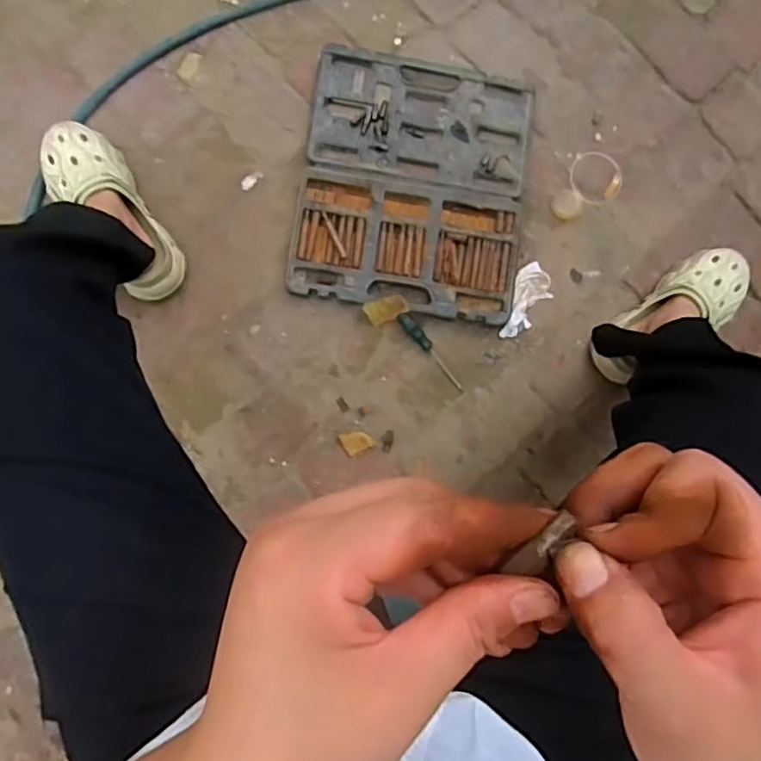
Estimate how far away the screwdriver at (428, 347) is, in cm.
95.9
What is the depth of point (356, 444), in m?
0.931
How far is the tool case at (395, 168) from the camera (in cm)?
97.6
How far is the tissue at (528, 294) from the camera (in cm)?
98.8
